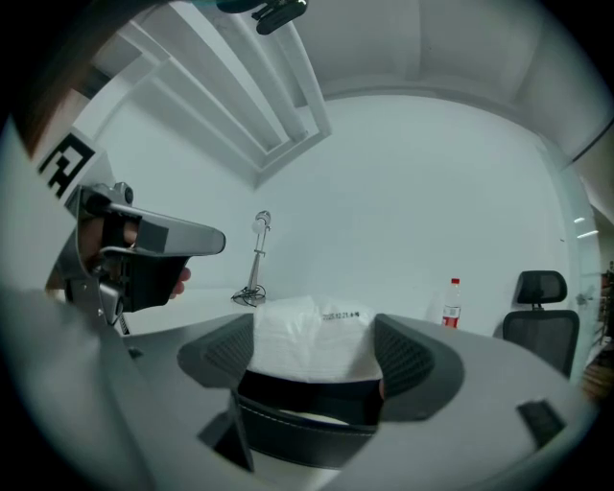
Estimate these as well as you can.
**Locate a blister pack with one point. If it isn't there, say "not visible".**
not visible

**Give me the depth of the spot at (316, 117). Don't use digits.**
seventy-seven centimetres

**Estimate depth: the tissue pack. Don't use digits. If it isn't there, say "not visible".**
eight centimetres

